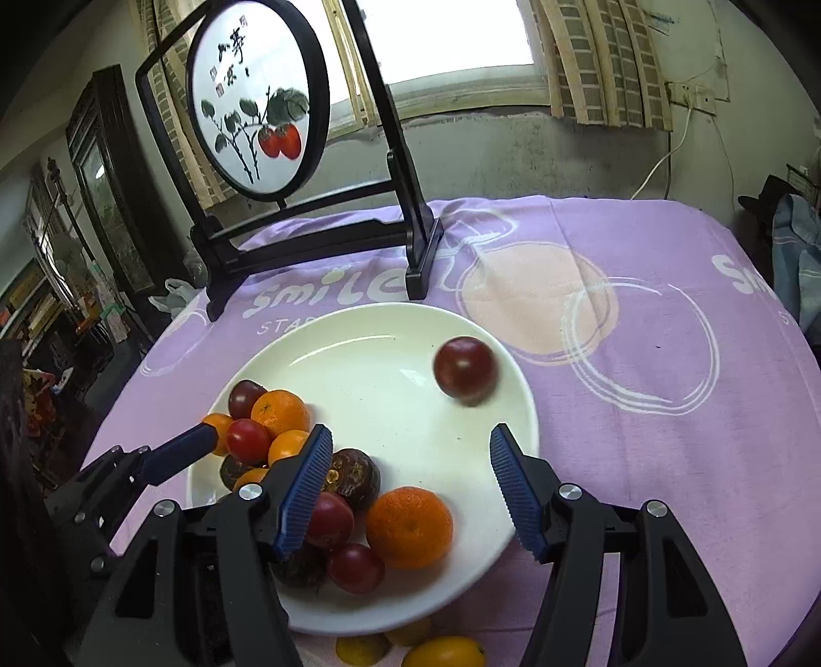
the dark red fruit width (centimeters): 4.6
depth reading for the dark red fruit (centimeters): 19.1
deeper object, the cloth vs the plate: plate
